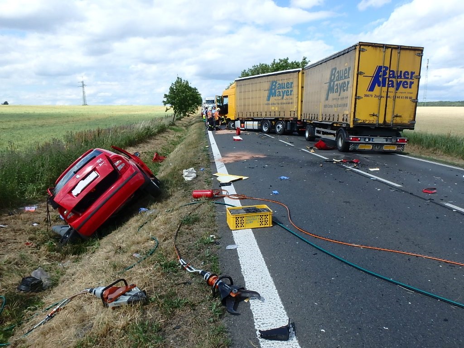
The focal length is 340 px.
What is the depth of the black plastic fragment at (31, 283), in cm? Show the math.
Edge pixels: (17, 286), (43, 285)
Physical size ≈ 36.9 cm
Apparent size = √((43 − 17)² + (286 − 285)²) = 26 px
Distance = focal length × physical size / apparent size = 340 × 36.9 / 26 = 482.5 cm
